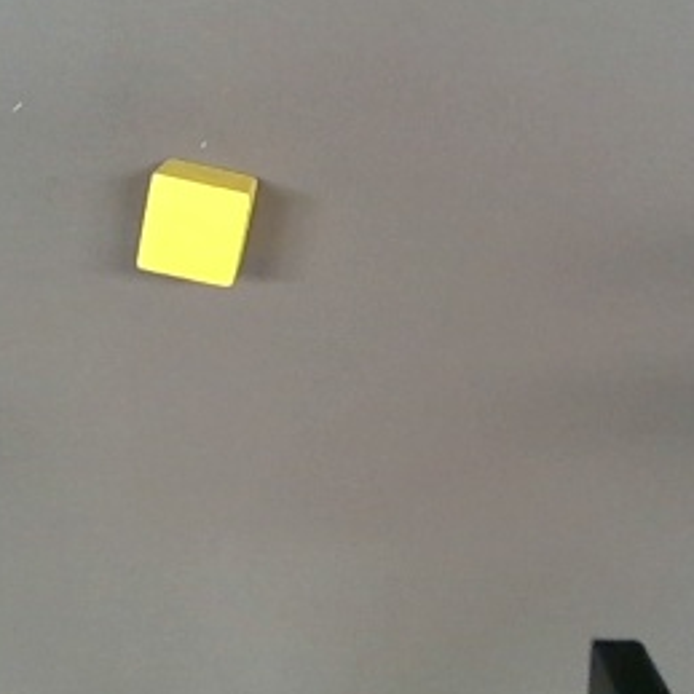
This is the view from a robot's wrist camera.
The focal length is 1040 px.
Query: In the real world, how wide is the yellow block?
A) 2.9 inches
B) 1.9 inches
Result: B
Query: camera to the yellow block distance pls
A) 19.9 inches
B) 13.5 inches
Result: A
